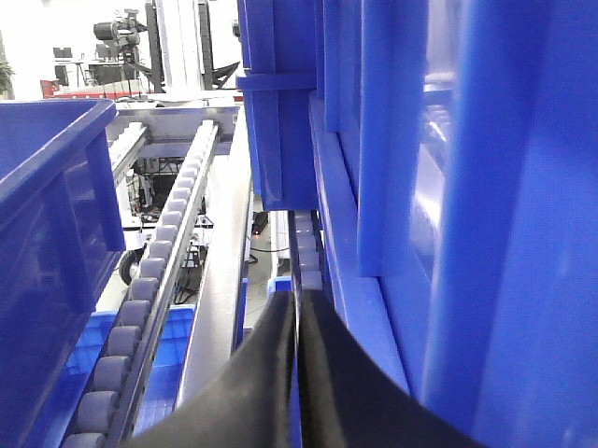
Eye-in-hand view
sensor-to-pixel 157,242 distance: 0.532 meters.
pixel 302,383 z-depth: 0.101 meters.
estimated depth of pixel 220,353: 0.354 meters.
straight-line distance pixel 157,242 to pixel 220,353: 0.218 meters.
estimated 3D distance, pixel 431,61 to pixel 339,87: 0.233 meters.
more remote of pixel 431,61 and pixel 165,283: Pixel 165,283.
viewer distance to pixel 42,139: 0.493 meters.
